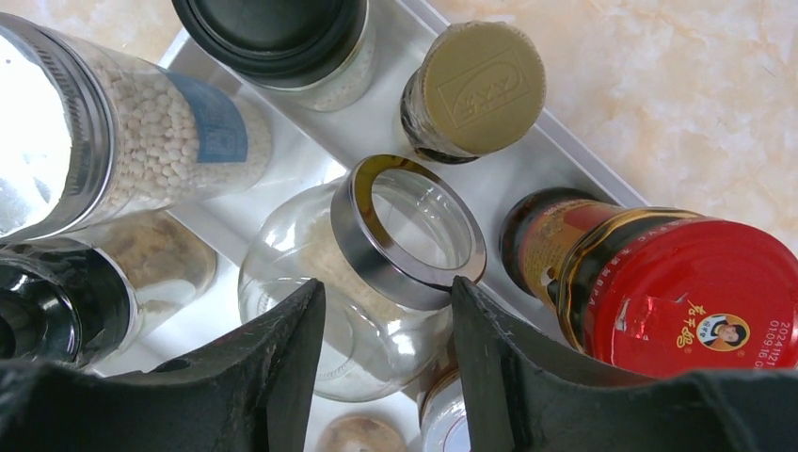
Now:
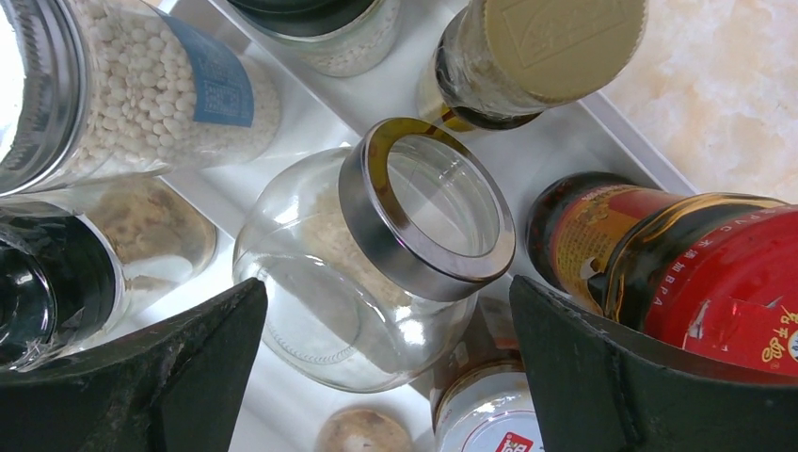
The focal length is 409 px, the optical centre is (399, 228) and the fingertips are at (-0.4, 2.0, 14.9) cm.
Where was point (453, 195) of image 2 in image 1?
[429, 218]
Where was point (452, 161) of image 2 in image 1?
[427, 189]
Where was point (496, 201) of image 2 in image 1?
[467, 221]
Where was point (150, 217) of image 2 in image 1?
[154, 244]
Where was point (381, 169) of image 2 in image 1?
[366, 200]
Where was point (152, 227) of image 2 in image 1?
[157, 254]
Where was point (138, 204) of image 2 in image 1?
[144, 234]
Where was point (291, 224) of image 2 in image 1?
[290, 252]
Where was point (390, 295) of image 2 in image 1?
[382, 311]
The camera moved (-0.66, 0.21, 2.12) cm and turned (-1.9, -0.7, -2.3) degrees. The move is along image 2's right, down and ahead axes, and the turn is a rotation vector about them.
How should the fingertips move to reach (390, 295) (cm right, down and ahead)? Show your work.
In image 1: (382, 311)
Lens distortion: small
Corrected for the turn = (382, 311) rotated by (1.9, 0.7, 2.3) degrees = (384, 296)
Disparity in x = 384 - 390 = -6 px, too small to triangulate
Depth: about 13.8 cm
Right of the camera = (x - centre x) * depth / focal length = (390 - 399) * 13.8 / 409 = -0.3 cm
Down from the camera = (y - centre y) * depth / focal length = (295 - 228) * 13.8 / 409 = 2.3 cm
Offset = (right, down, depth) - fingertips = (-0.3, 2.3, 13.8) - (-0.4, 2.0, 14.9) = (0.1, 0.3, -1.1) cm
If I closed now, would that point be between the fingertips? yes
